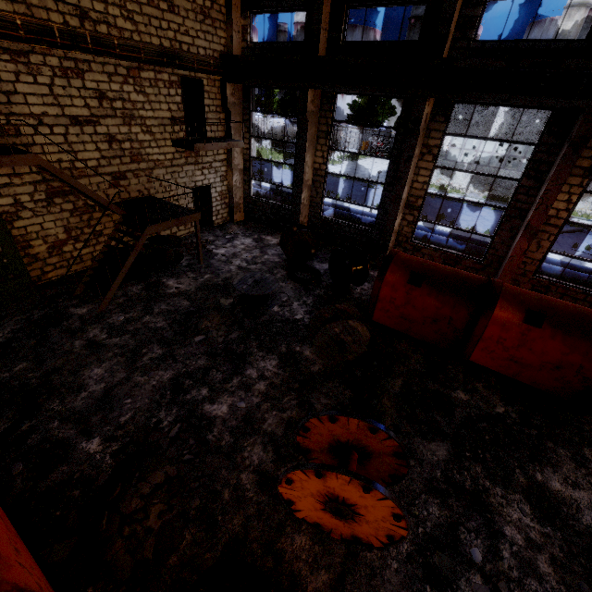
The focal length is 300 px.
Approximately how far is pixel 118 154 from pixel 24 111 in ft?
9.06

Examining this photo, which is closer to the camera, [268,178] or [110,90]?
[110,90]

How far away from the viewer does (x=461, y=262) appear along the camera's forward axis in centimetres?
1198

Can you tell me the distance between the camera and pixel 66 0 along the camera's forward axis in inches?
330

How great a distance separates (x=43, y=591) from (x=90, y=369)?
471 centimetres

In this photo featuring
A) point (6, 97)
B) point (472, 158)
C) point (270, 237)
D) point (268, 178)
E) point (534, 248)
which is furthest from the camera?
point (472, 158)

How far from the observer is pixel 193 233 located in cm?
1513

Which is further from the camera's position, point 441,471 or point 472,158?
point 472,158

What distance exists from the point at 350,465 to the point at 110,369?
620 cm

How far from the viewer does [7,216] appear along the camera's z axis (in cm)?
899

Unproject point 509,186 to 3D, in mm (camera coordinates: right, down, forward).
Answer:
(20709, -10646, 28750)

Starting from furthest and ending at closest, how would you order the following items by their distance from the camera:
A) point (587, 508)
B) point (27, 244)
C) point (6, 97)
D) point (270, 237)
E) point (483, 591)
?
1. point (270, 237)
2. point (27, 244)
3. point (6, 97)
4. point (587, 508)
5. point (483, 591)

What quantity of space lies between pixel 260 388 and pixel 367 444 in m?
3.18

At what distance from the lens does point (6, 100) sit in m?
8.12

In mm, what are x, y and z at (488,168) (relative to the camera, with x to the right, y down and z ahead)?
(18916, -12474, 29031)

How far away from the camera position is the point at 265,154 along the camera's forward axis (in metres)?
38.8

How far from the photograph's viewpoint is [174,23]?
10.9 meters

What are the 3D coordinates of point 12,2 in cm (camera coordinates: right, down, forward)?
(-728, -754, 760)

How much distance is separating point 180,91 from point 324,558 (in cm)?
1538

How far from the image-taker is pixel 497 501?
5.70 metres

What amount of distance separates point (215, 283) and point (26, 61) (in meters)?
8.05

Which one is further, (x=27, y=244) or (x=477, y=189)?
(x=477, y=189)

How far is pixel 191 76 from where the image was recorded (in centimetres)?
1221
